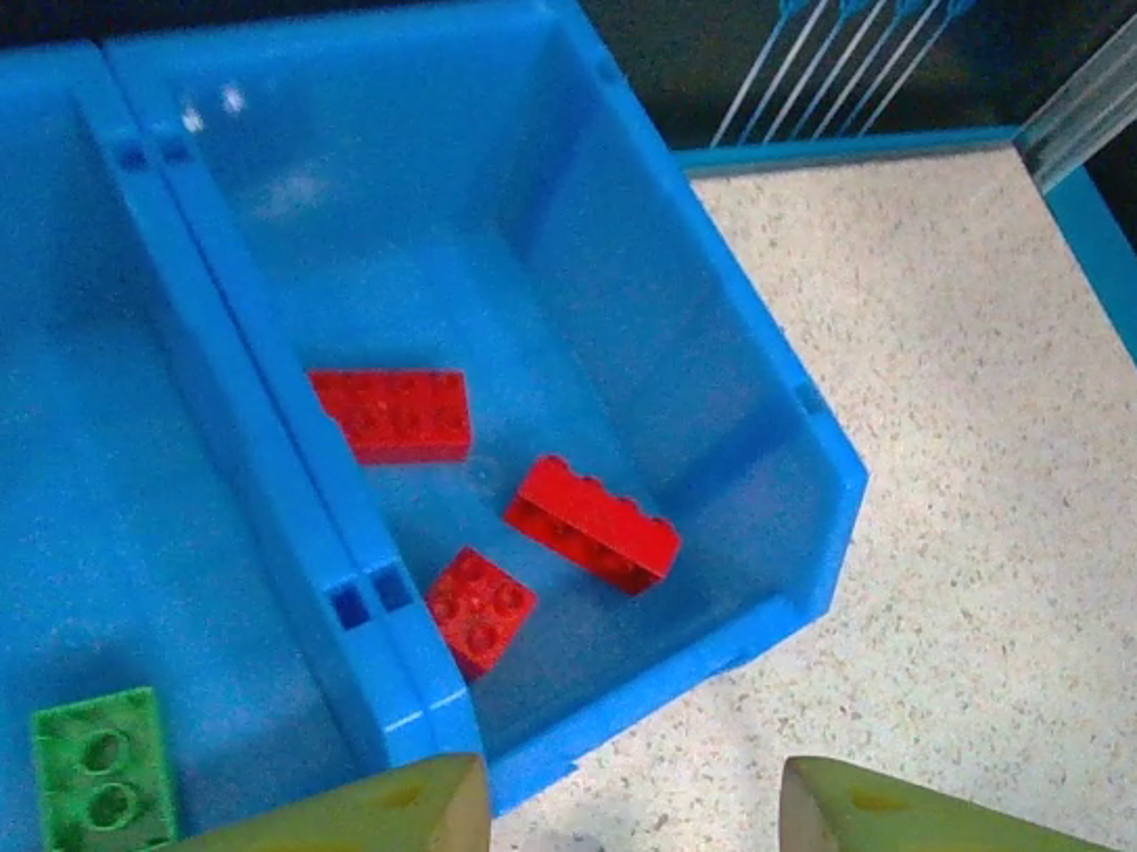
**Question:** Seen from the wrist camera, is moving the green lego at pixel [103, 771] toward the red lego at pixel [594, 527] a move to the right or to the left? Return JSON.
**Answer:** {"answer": "right"}

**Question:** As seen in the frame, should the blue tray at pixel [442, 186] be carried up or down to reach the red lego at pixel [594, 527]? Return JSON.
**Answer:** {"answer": "down"}

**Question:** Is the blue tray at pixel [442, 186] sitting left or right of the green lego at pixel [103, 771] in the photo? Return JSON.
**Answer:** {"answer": "right"}

